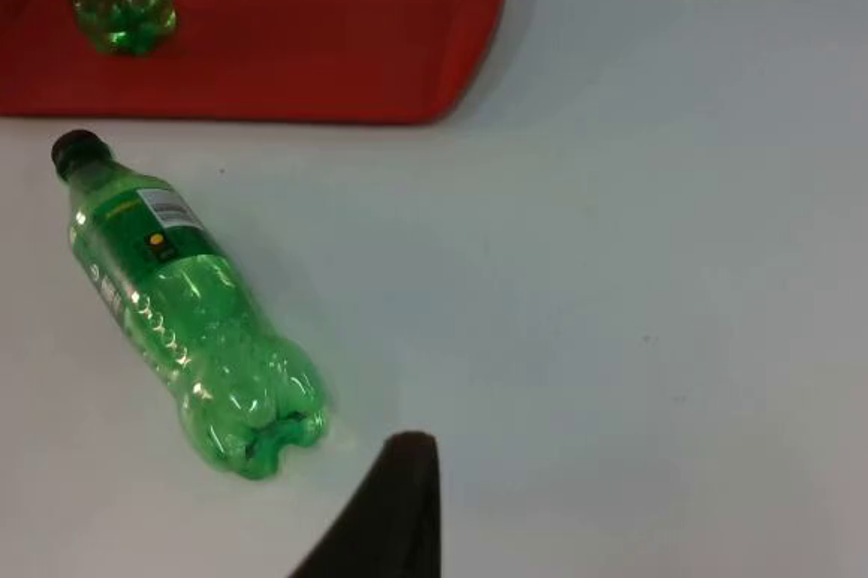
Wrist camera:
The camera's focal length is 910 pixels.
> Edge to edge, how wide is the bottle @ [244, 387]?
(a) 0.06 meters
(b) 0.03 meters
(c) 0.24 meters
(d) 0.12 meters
a
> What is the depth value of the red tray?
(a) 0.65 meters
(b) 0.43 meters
a
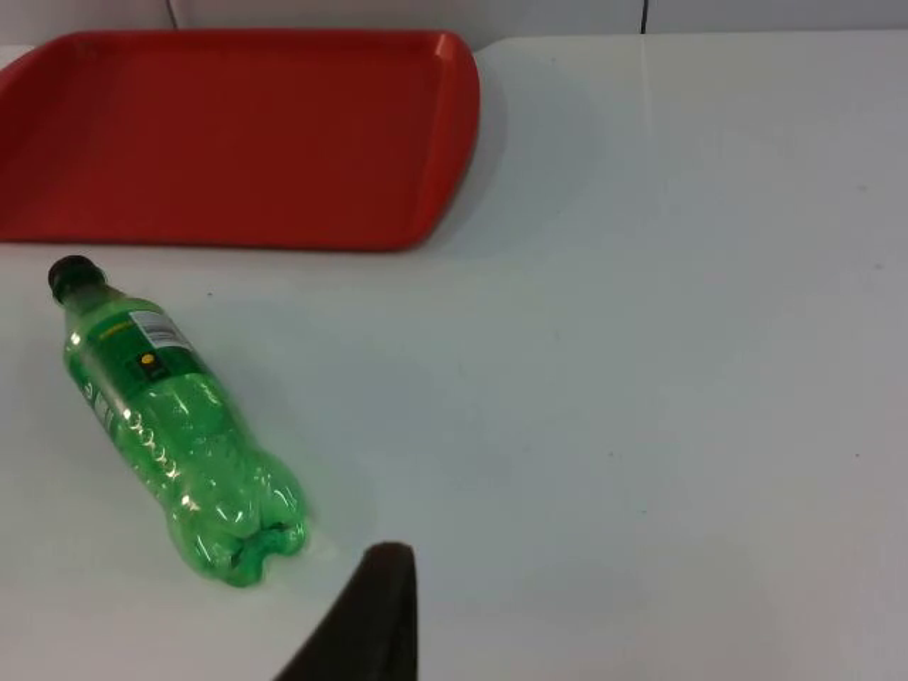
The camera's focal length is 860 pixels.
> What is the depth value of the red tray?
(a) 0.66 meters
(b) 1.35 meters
a
